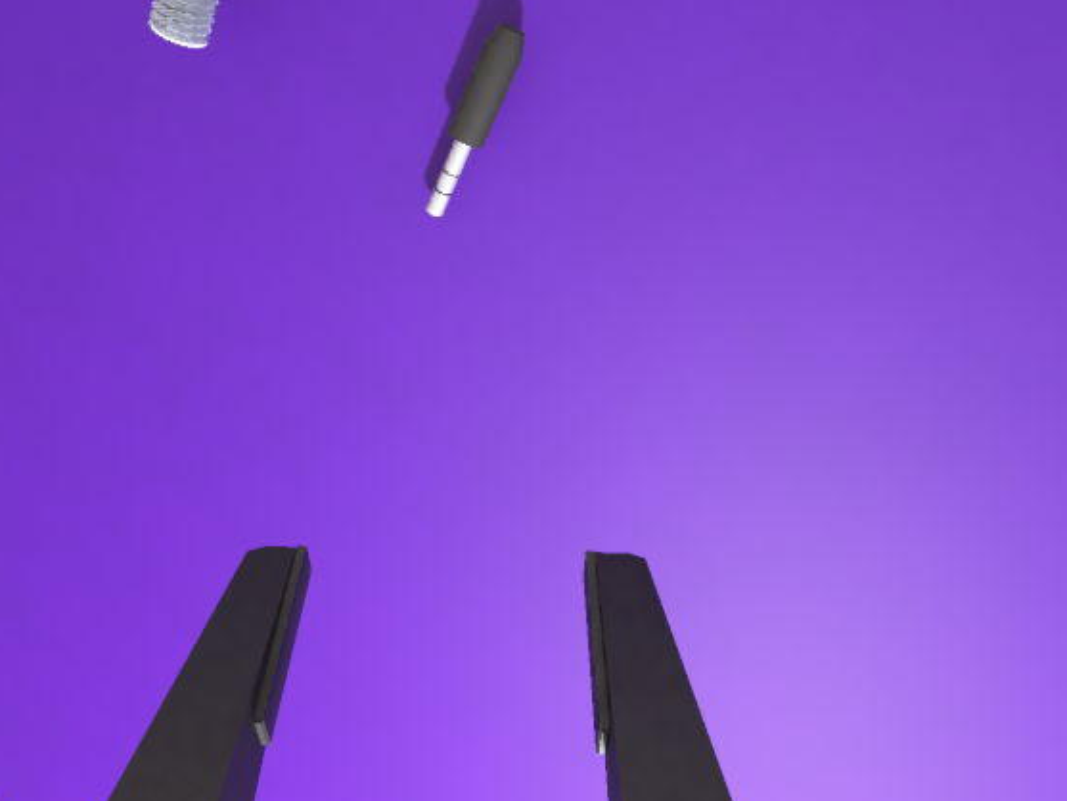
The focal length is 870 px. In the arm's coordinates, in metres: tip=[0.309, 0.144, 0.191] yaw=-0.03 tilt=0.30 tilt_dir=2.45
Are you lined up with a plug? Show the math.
Plug: at (479, 106)
Going straight down, the gripper lands at: (620, 211)
Gap right in the image ≈ -0.047 m
Gap up in the image ≈ 0.035 m
Image right, in the arm's axes = (cos(yaw), sin(yaw)) = (cos(-0.03), sin(-0.03)) = (1.000, -0.030)
Image up, in the arm's axes = (-sin(yaw), cos(yaw)) = (0.030, 1.000)
Move = gap right × image right + gap up × image up = -0.047 × (1.000, -0.030) + 0.035 × (0.030, 1.000) = (-0.046, 0.036) m
Goal = tip + move = (0.309, 0.144) + (-0.046, 0.036) = (0.263, 0.180) m
Distance to move = √((-0.046)² + 0.036²) = 0.058 m
Lined up (within 0.02 m)? 0.058 ≥ 0.02, so no
